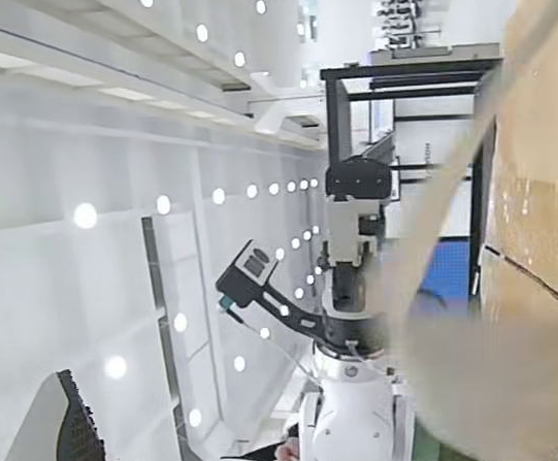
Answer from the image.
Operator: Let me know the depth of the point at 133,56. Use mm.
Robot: 5214 millimeters
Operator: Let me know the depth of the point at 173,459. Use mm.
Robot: 4918 millimeters
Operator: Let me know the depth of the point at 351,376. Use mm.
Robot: 416 millimeters
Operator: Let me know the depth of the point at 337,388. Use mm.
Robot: 421 millimeters
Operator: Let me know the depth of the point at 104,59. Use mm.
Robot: 4923 millimeters
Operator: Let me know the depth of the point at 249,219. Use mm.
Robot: 6374 millimeters
